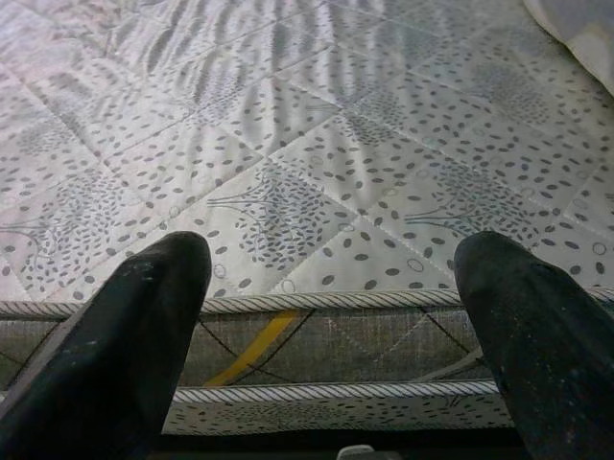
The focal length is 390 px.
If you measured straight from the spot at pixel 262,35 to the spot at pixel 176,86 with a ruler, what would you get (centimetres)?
approximately 14.0cm
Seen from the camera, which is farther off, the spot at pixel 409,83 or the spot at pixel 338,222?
the spot at pixel 409,83
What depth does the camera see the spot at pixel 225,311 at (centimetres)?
approximately 23.9cm
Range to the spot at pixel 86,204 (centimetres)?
approximately 30.3cm
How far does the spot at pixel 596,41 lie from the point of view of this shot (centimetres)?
approximately 39.2cm
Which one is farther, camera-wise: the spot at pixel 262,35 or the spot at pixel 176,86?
the spot at pixel 262,35
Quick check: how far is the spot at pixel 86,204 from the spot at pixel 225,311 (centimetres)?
approximately 15.7cm
